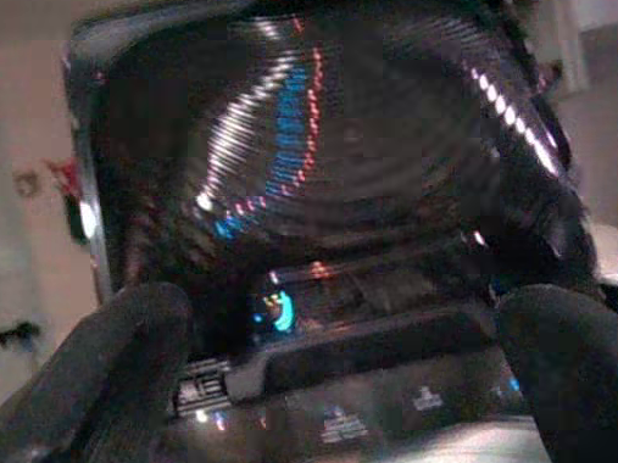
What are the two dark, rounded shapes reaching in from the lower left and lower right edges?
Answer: The gripper's fingers
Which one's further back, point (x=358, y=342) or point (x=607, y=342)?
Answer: Point (x=358, y=342).
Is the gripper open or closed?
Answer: Open
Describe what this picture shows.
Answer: Two dark gripper fingers are held apart in front of a glossy black object with a ridged, reflective surface and a panel with small pale markings below it, with light-coloured walls behind.
